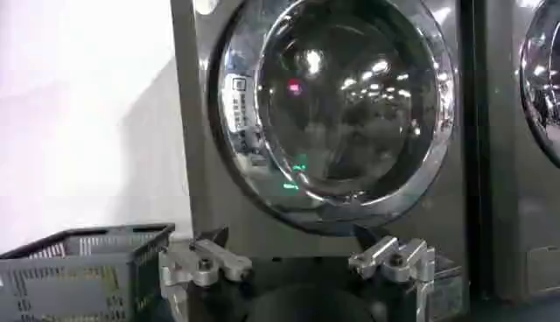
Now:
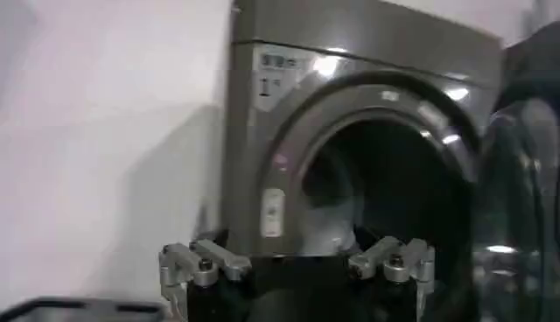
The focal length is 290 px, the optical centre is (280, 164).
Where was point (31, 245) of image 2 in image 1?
[55, 192]
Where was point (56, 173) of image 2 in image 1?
[58, 128]
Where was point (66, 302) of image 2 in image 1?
[93, 230]
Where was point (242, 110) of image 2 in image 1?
[185, 19]
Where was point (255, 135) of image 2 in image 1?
[200, 40]
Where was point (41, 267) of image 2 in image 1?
[67, 209]
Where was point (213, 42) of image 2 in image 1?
out of view
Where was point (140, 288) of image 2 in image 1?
[154, 218]
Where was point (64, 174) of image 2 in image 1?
[65, 128]
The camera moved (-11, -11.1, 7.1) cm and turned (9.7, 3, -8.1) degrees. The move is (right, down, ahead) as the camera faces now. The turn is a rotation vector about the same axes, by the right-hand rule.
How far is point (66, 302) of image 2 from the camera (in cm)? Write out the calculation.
Match in image 1: (93, 230)
Lens distortion: small
Corrected for the turn = (93, 230) rotated by (-9.7, -3, 8.1) degrees = (49, 256)
Disparity in y = 256 - 302 = -46 px
Pixels from centre = 256 - 164 = 92 px
Depth = (focal length · move down - pixels from centre · move ahead) / disparity = (290 · (-11.1) - 92 · 7.1) / (-46) = (-3219 - 653.2) / (-46) = -3872.2 / (-46) = 84.2 cm
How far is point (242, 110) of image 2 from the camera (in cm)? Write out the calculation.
Match in image 1: (185, 19)
Lens distortion: small
Corrected for the turn = (185, 19) rotated by (-9.7, -3, 8.1) degrees = (192, 62)
Disparity in x = 192 - 242 = -50 px
Pixels from centre = 192 - 280 = -88 px
Depth = (focal length · move right - pixels from centre · move ahead) / disparity = (290 · (-11) - (-88) · 7.1) / (-50) = (-3190 - (-624.8)) / (-50) = -2565.2 / (-50) = 51.3 cm
